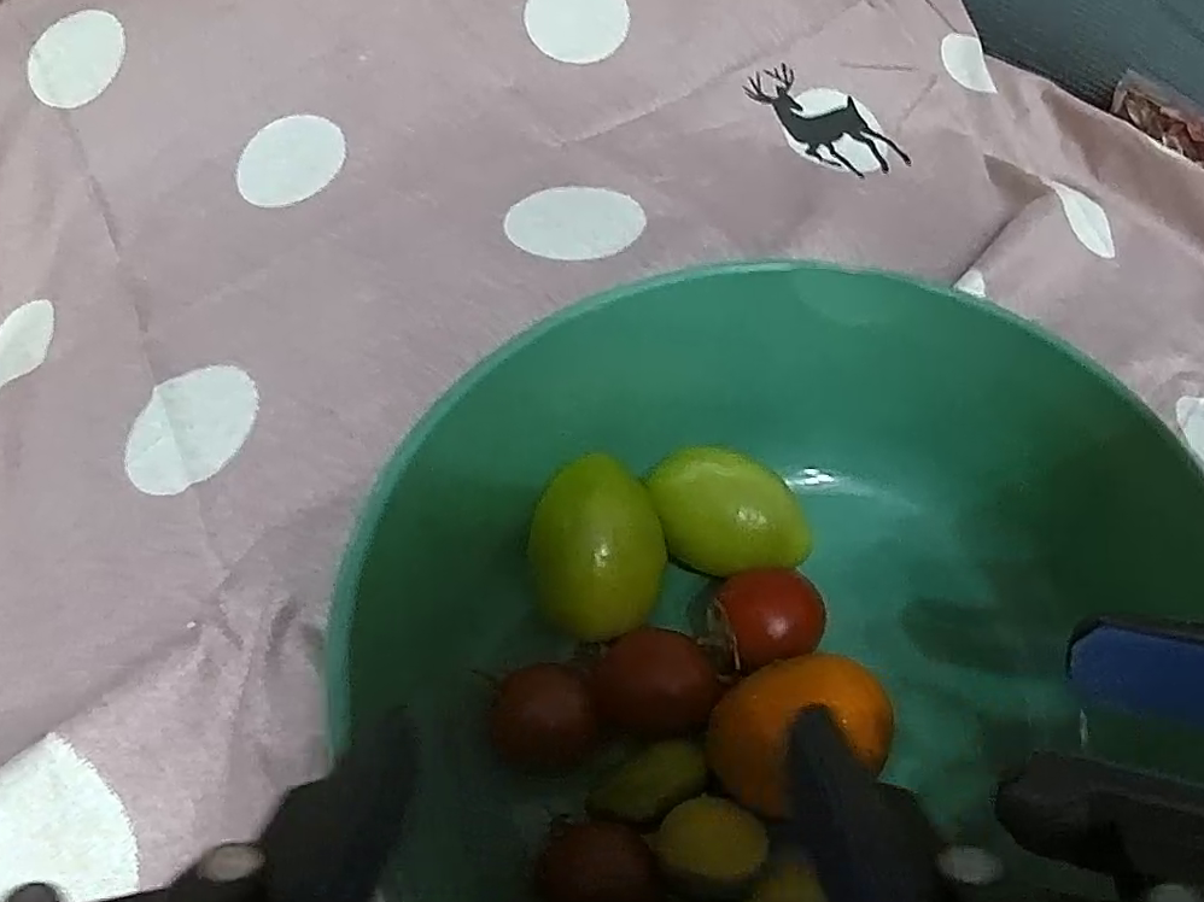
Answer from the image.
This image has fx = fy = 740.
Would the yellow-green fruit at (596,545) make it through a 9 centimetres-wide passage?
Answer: yes
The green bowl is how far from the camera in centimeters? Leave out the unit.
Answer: 21.2
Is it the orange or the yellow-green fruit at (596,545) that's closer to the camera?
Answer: orange
